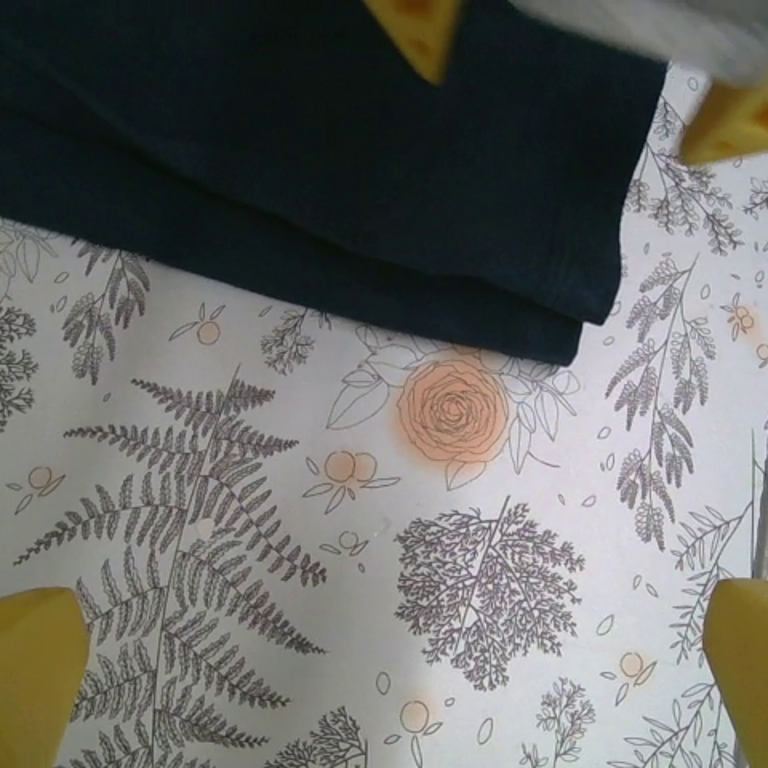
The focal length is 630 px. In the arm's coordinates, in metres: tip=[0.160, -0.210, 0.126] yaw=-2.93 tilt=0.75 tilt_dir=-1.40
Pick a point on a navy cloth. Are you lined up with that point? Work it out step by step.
Navy cloth: pixel (255, 144)
Spot straight below the gripper: (381, 593)
Gap right in the image ≈ -0.046 m
Gap up in the image ≈ 0.159 m
Image right, in the arm's axes = (cos(yaw), sin(yaw)) = (cos(-2.93), sin(-2.93)) = (-0.978, -0.210)
Image up, in the arm's axes = (-sin(yaw), cos(yaw)) = (0.210, -0.978)
Move = gap right * image right + gap up * image up = -0.046 * (-0.978, -0.210) + 0.159 * (0.210, -0.978) = (0.078, -0.146) m
Goal = tip + move = (0.160, -0.210) + (0.078, -0.146) = (0.238, -0.356) m
Distance to move = sqrt(0.078^2 + (-0.146)^2) = 0.166 m
Lined up (within 0.02 m)? 0.166 >= 0.02, so no
